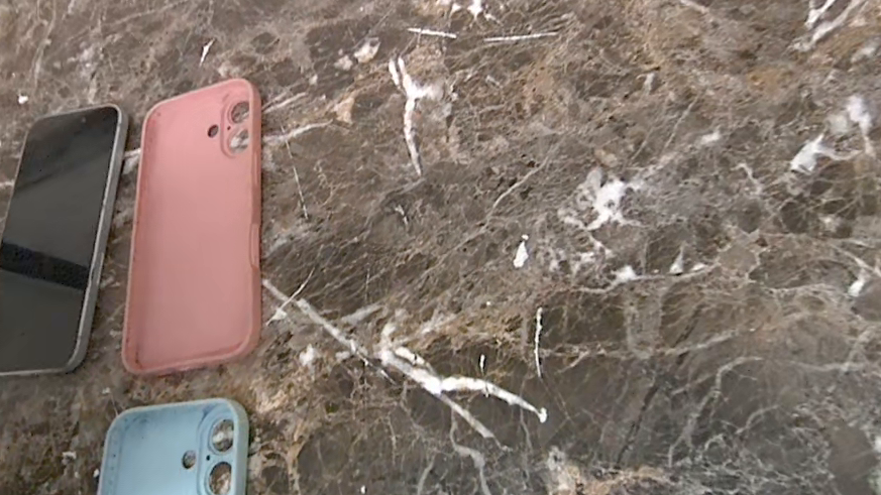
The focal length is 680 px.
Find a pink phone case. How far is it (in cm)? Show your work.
Position in the image: (196, 207)
Edge pixels: (191, 93), (191, 368)
Span in the image = 368 - 93 = 275 px
Physical span ≈ 15.0 cm
Depth = focal length × physical span / span in the image = 680 × 15.0 / 275 = 37.1 cm
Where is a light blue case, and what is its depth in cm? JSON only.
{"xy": [155, 439], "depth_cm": 33.0}
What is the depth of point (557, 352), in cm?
29.8
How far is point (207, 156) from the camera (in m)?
0.388
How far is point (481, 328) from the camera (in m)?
0.310
